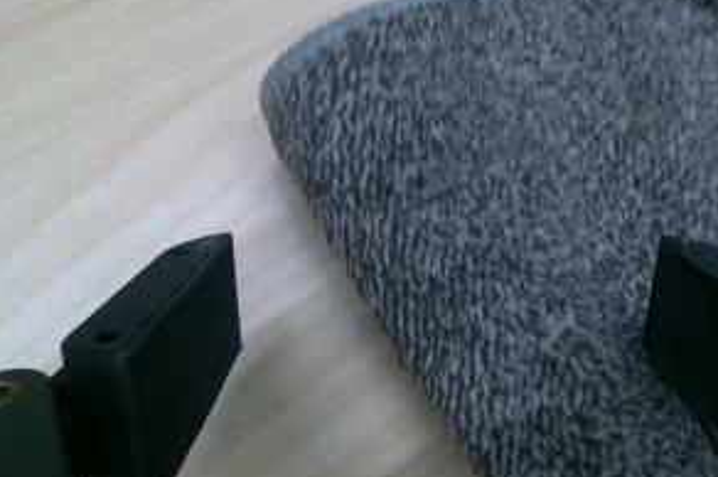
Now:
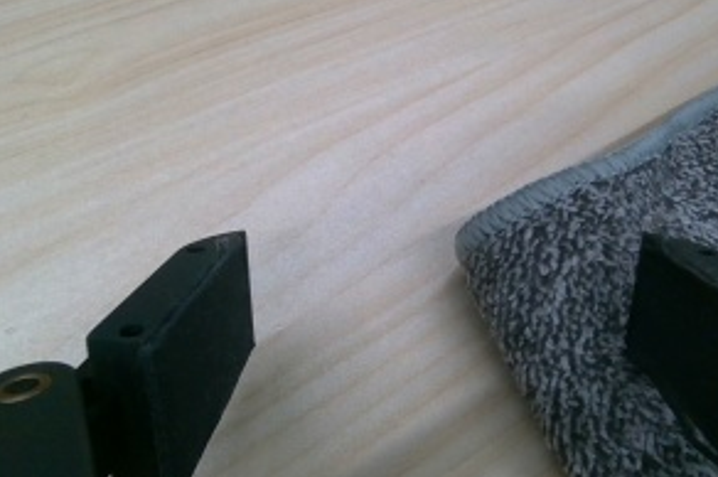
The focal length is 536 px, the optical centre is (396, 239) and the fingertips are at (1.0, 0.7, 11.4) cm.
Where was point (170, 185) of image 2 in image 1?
[40, 147]
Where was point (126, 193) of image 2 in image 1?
out of view
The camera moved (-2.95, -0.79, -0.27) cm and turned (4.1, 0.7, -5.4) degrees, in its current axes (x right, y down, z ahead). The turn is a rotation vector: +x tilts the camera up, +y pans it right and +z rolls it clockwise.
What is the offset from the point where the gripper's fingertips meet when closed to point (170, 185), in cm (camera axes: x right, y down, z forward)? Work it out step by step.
In image 1: (40, 147)
Lens distortion: small
Corrected for the turn = (40, 147) rotated by (-4.1, -0.7, 5.4) degrees = (43, 152)
Parallax in x = 43 − 170 = -127 px
Pixels from centre = 43 − 396 = -353 px
Depth = (focal length × move right − pixels from centre × move ahead) ÷ parallax = (536 × (-2.95) − (-353) × (-0.27)) ÷ (-127) = (-1581.2 − 95.31) ÷ (-127) = -1676.51 ÷ (-127) = 13.2 cm
Right of the camera = (x − centre x) × depth ÷ focal length = (170 − 396) × 13.2 ÷ 536 = -5.6 cm
Down from the camera = (y − centre y) × depth ÷ focal length = (185 − 239) × 13.2 ÷ 536 = -1.3 cm
From the fingertips = (right, down, depth) − fingertips = (-5.6, -1.3, 13.2) − (1.0, 0.7, 11.4) = (-6.6, -2.0, 1.8) cm
Is that point where the fingertips would close? no
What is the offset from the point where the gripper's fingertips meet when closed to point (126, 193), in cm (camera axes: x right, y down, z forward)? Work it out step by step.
In image 1: out of view, so can't triangulate
Estimated depth ≈ 12.8 cm
Right of the camera = (x − centre x) × depth ÷ focal length = (126 − 396) × 12.8 ÷ 536 = -6.4 cm
Down from the camera = (y − centre y) × depth ÷ focal length = (193 − 239) × 12.8 ÷ 536 = -1.1 cm
From the fingertips = (right, down, depth) − fingertips = (-6.4, -1.1, 12.8) − (1.0, 0.7, 11.4) = (-7.4, -1.8, 1.4) cm
Is that point where the fingertips would close? no
